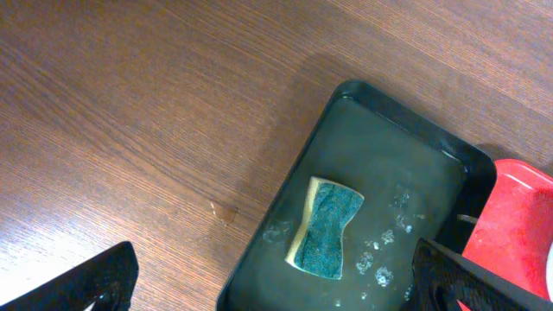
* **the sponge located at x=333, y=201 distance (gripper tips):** 19.1 cm
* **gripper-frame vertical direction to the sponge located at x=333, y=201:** down
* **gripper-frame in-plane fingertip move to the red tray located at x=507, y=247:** right: 26.1 cm, then down: 16.0 cm
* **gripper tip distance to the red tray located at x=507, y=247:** 34.9 cm
